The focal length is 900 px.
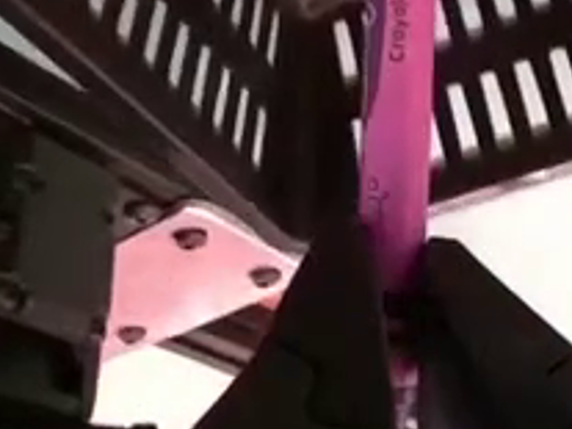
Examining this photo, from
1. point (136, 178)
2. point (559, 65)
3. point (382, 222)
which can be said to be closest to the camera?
point (382, 222)

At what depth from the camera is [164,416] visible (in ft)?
1.21

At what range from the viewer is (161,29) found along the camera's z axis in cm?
14.7

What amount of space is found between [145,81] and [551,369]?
0.09 meters

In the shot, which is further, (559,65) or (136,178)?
(136,178)

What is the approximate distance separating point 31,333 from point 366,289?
108 mm

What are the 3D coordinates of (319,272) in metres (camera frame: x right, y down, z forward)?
(0.003, 0.006, 0.095)

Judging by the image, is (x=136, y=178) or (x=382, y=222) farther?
(x=136, y=178)

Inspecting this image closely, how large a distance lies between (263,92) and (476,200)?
4.5cm

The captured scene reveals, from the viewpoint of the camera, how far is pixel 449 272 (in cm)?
9.5

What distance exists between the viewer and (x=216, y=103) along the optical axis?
0.520 feet

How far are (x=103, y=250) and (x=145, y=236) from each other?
0.03 metres

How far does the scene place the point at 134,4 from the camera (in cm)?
14.1

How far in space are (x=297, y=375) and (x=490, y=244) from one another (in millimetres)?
222

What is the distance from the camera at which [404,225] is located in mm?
101

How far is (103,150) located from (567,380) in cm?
14.7

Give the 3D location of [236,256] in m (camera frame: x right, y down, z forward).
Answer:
(-0.013, 0.010, 0.239)

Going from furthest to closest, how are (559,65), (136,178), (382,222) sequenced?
(136,178), (559,65), (382,222)

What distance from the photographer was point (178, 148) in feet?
0.49

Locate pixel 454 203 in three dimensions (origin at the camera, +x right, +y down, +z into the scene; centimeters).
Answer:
(3.1, -0.2, 16.9)

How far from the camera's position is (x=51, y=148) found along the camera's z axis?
19.2cm

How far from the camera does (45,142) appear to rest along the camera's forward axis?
0.628 feet
